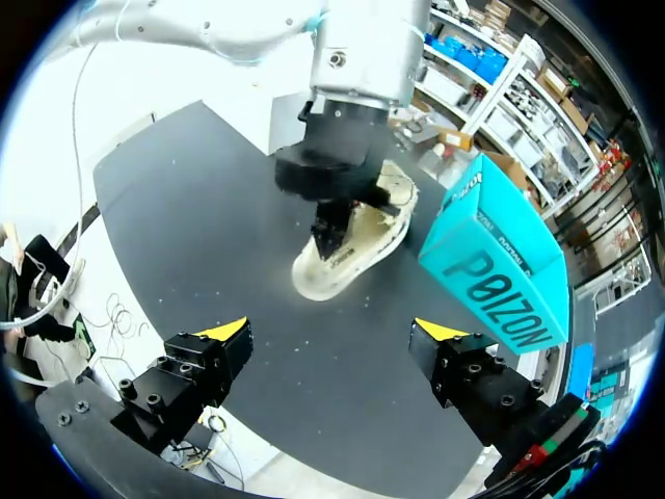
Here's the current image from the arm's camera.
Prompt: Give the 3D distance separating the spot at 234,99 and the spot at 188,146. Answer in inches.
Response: 5.9

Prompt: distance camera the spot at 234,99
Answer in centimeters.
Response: 37.6

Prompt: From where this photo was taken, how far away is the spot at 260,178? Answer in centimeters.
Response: 39.3

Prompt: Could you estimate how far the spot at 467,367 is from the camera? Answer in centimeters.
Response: 5.9

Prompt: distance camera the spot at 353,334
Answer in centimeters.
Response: 30.6

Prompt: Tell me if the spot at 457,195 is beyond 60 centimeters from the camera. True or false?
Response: False.

